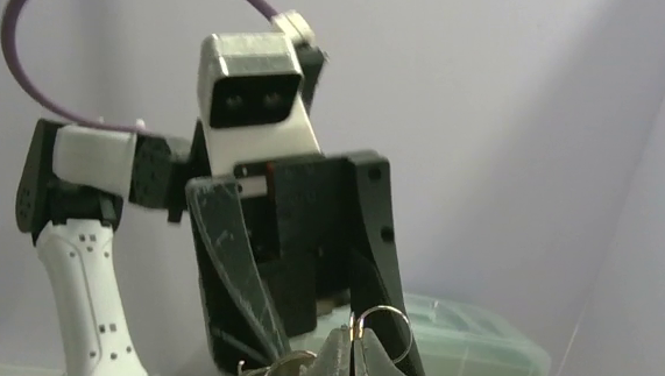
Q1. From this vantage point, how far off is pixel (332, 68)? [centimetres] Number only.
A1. 77

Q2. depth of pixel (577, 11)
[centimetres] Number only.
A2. 84

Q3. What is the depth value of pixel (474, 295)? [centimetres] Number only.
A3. 89

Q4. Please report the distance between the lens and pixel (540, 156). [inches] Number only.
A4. 34

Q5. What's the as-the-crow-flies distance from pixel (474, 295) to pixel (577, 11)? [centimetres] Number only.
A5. 51

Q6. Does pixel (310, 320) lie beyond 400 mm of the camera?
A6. no

